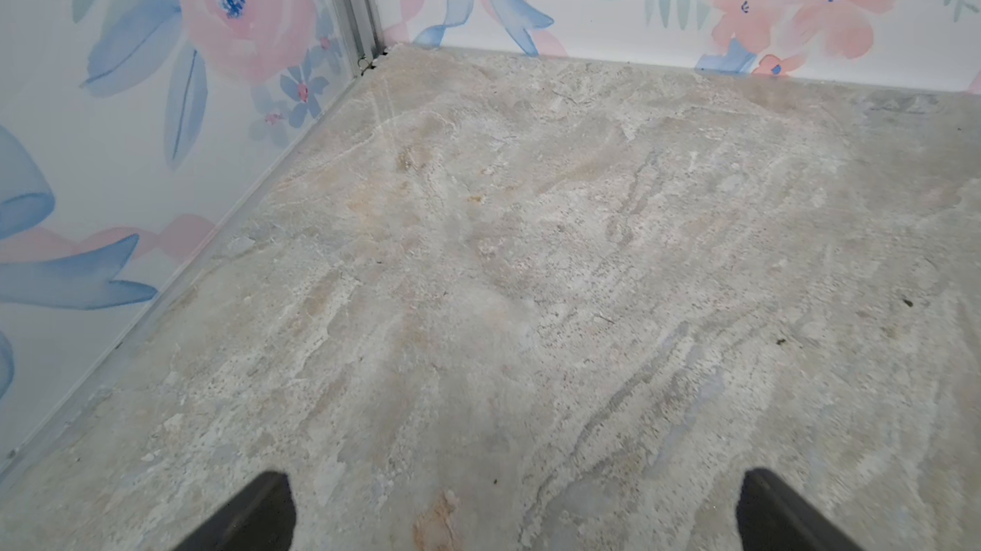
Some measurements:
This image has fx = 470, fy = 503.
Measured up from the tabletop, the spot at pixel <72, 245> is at 2.2 cm.
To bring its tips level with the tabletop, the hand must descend 11.4 cm.
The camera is 21.7 cm above the tabletop.
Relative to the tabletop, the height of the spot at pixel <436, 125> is 0.0 cm.
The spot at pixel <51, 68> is 10.0 cm above the tabletop.
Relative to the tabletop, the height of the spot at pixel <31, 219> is 4.7 cm.
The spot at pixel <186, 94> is 4.7 cm above the tabletop.
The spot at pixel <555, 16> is 2.4 cm above the tabletop.
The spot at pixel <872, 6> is 4.8 cm above the tabletop.
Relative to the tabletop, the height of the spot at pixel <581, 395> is 0.0 cm.
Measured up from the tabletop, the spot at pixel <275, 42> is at 3.8 cm.
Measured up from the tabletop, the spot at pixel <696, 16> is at 3.2 cm.
